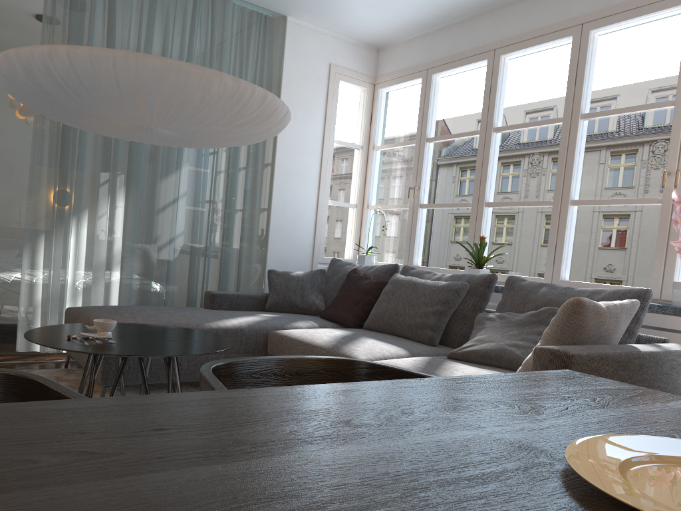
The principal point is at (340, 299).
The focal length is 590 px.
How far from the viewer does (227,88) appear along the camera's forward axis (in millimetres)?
2592

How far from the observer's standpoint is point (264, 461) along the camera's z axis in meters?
0.61

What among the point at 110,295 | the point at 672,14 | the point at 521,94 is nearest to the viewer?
the point at 110,295

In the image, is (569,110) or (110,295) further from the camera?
(110,295)

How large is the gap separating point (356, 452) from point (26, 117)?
3.95 meters

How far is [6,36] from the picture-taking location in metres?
3.67

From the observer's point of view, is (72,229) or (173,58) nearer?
(72,229)

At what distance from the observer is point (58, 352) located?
4053 mm

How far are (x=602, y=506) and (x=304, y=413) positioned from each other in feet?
1.27

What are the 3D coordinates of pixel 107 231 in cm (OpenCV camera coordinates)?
(-164, -48, 414)

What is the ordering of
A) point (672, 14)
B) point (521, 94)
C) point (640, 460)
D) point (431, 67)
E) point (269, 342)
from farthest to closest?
point (672, 14)
point (521, 94)
point (431, 67)
point (269, 342)
point (640, 460)

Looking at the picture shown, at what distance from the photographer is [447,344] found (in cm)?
347

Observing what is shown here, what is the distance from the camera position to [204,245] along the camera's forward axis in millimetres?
4572

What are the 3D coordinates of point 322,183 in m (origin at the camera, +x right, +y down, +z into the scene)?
(-0.16, -1.01, 5.11)

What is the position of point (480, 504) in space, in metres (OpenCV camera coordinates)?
(0.13, 0.19, 0.55)

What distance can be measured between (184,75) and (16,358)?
246 centimetres

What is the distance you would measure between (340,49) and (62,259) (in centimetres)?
288

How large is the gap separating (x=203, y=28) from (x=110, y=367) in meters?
2.69

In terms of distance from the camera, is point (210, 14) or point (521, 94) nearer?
point (210, 14)

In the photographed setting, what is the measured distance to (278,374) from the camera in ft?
4.13

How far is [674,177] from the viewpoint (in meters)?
3.18

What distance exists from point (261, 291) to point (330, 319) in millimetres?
1005

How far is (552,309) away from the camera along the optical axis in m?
2.91
